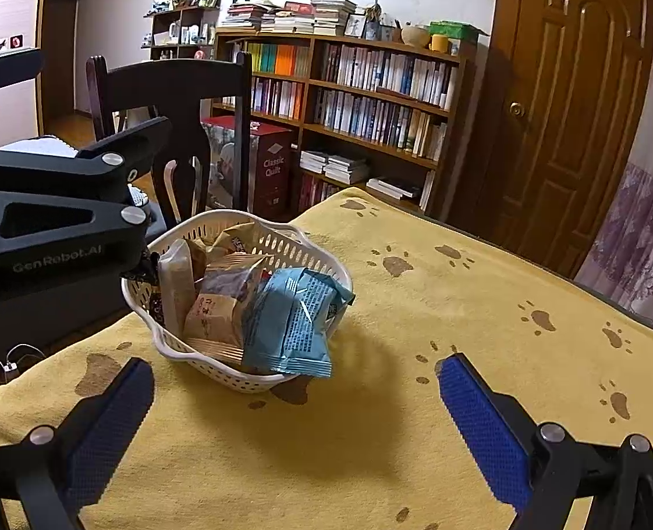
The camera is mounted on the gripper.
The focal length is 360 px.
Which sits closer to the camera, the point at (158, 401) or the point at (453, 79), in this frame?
The point at (158, 401).
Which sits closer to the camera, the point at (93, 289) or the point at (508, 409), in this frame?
The point at (508, 409).
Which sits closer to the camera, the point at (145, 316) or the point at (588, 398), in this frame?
The point at (145, 316).
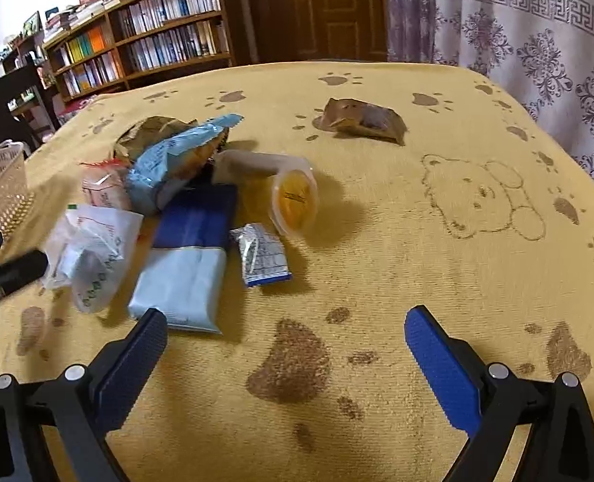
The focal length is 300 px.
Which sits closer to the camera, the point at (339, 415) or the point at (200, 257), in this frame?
The point at (339, 415).
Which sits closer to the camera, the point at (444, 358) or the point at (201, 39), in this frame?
The point at (444, 358).
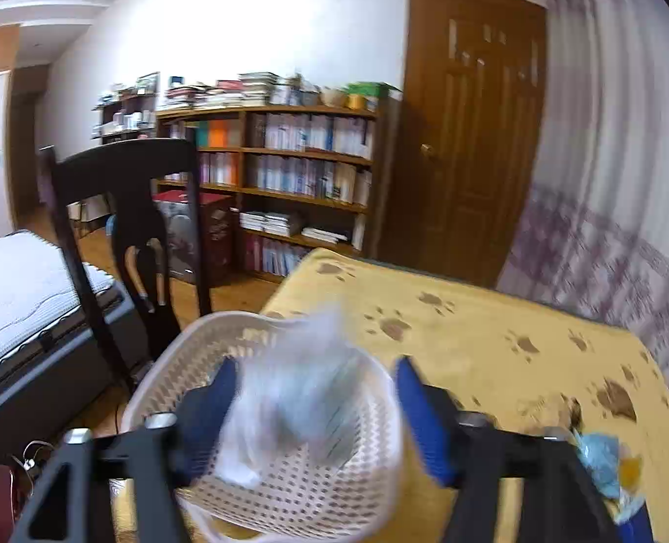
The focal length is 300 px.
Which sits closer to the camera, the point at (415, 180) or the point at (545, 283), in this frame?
The point at (545, 283).
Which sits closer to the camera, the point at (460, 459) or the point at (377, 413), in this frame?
The point at (460, 459).
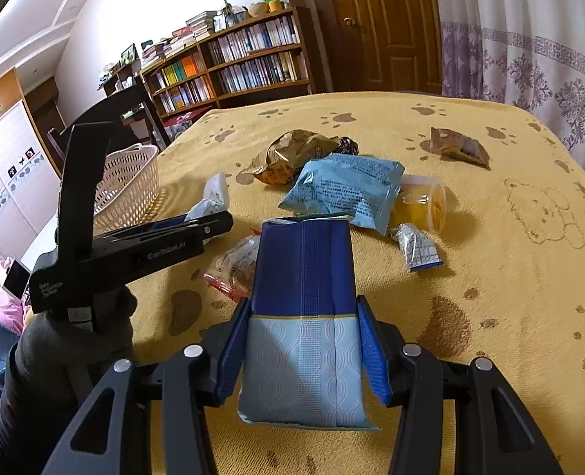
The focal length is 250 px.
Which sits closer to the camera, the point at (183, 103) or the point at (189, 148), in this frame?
The point at (189, 148).
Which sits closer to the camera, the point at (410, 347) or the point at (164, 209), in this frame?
The point at (410, 347).
